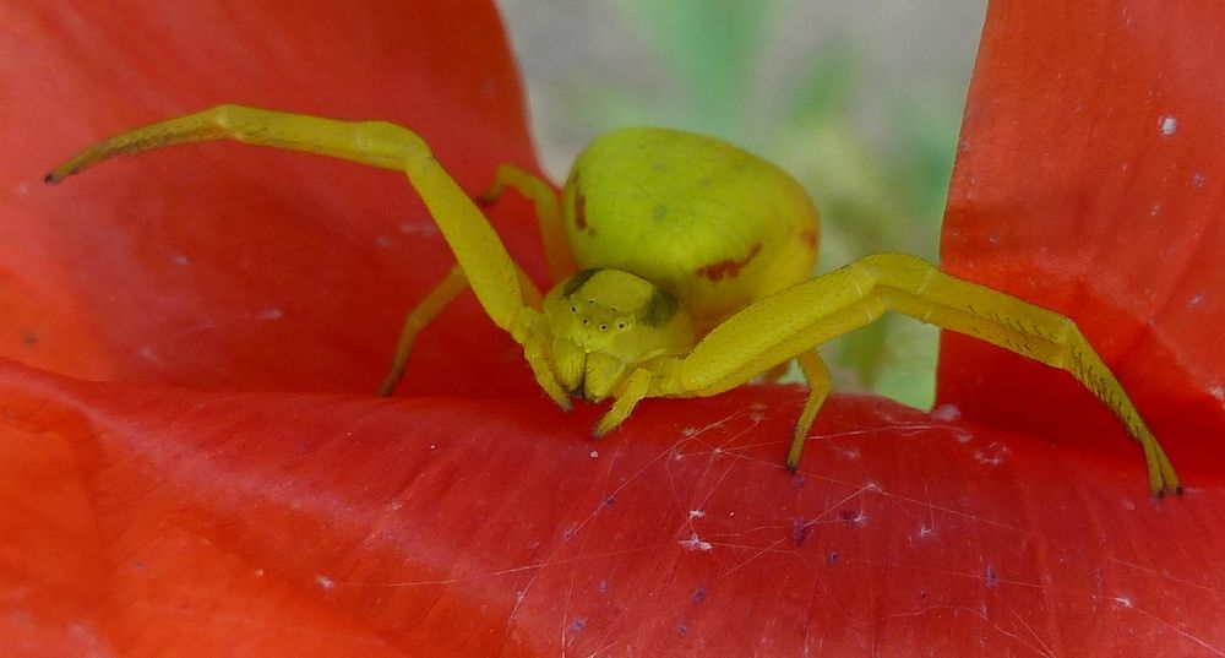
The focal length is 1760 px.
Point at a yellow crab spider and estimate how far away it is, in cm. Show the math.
Location: (664, 268)
Opposite edges: (90, 148), (1170, 466)
Apparent size = √((1170 − 90)² + (466 − 148)²) = 1126 px
Physical size ≈ 2.4 cm
Distance from the camera = focal length × physical size / apparent size = 1760 × 2.4 / 1126 = 3.8 cm
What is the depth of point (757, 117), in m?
0.046
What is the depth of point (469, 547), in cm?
3.0
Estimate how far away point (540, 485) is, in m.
0.031
